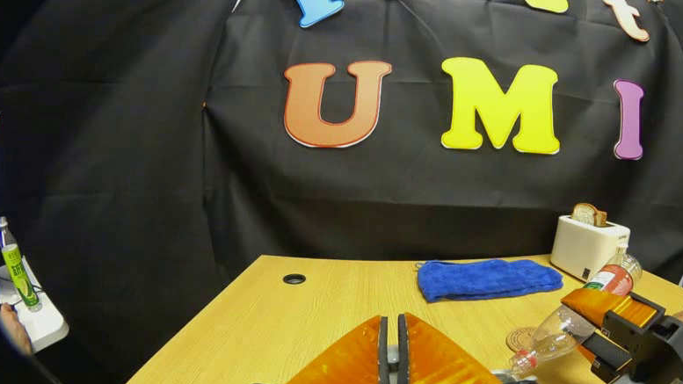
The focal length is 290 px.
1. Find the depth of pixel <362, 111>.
28.7 inches
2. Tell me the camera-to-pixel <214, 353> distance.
12.7 inches
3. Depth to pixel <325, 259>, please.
29.5 inches
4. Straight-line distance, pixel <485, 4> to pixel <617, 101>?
21.5 inches
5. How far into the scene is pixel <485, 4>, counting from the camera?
24.1 inches
